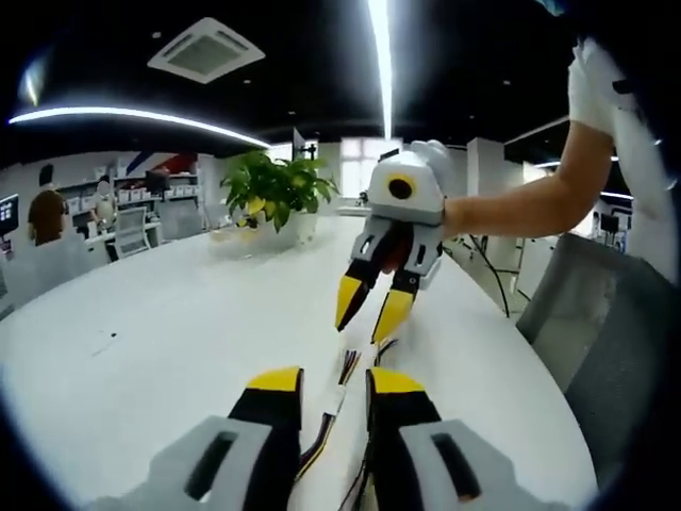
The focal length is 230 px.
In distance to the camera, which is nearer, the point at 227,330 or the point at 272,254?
the point at 227,330

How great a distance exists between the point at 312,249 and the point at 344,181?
532.6 cm

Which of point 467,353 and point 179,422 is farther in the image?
point 467,353

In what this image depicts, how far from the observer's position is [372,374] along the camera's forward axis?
10.6cm

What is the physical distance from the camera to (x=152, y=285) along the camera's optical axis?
0.383 meters

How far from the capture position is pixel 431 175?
7.05 inches

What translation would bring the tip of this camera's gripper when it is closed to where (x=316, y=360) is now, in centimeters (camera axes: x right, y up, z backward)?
(-2.0, -5.3, -10.2)

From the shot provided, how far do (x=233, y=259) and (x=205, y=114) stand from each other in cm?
450.6

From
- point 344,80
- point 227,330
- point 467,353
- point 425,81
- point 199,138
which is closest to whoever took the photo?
point 467,353

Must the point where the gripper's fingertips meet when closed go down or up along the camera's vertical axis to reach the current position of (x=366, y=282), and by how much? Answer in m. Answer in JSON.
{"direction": "up", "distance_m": 0.034}

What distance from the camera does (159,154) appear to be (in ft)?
12.856

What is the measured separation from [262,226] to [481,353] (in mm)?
628

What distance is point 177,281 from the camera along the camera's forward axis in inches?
16.45

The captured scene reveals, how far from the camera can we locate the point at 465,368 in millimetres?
198

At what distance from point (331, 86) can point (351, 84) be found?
0.339 m

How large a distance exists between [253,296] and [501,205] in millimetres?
421

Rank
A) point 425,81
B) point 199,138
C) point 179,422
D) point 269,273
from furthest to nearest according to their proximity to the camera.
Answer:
point 199,138, point 425,81, point 269,273, point 179,422

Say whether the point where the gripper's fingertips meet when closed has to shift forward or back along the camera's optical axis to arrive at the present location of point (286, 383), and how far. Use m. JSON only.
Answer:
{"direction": "back", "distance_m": 0.036}

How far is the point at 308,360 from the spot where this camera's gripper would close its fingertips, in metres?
0.117

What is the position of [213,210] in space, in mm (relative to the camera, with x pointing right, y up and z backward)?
(-836, 367, -1319)

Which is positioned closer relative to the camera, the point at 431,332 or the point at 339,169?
the point at 431,332

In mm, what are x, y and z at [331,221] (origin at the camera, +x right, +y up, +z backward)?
(-40, 285, -1483)

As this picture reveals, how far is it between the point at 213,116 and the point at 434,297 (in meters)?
5.060

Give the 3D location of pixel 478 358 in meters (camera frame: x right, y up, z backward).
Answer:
(0.167, -0.111, -0.211)

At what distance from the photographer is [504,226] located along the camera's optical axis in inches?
9.87

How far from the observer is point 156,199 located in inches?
145.42

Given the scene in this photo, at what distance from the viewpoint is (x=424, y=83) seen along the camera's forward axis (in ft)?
7.844
